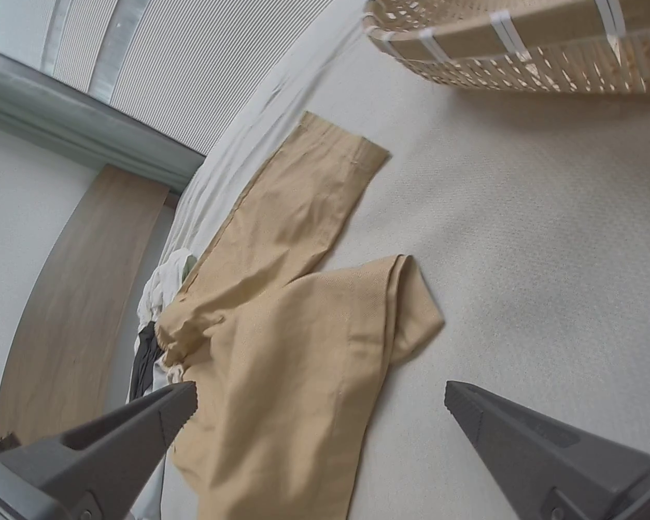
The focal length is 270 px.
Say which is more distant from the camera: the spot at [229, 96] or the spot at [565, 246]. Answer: the spot at [229, 96]
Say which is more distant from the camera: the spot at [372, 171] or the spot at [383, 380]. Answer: the spot at [372, 171]
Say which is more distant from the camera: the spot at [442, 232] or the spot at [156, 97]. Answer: the spot at [156, 97]
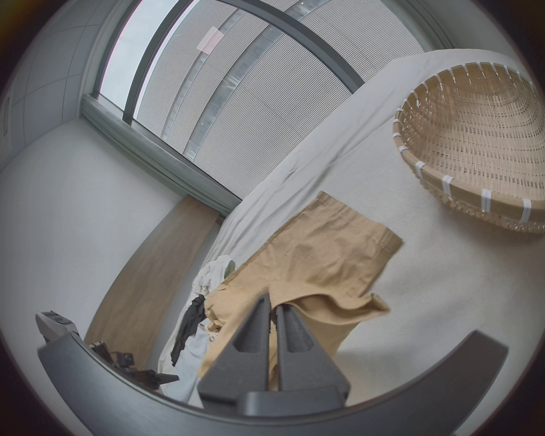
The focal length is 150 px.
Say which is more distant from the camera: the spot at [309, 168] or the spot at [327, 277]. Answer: the spot at [309, 168]
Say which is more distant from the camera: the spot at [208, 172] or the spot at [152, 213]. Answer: the spot at [208, 172]
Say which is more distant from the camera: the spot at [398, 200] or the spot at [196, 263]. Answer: the spot at [196, 263]
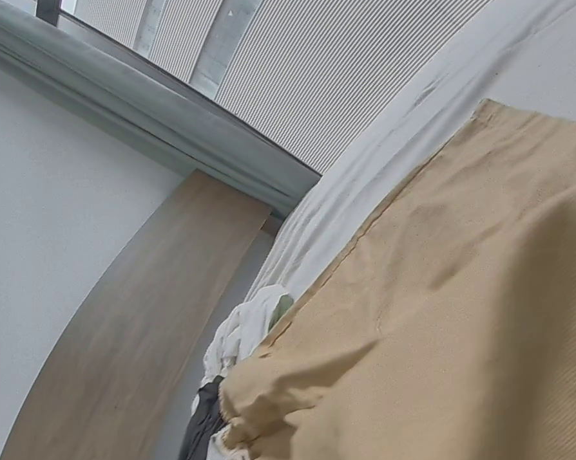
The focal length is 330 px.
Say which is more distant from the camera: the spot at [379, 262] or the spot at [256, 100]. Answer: the spot at [256, 100]
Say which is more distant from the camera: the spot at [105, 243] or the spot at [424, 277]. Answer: the spot at [105, 243]
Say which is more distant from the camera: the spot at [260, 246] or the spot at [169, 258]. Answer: the spot at [260, 246]
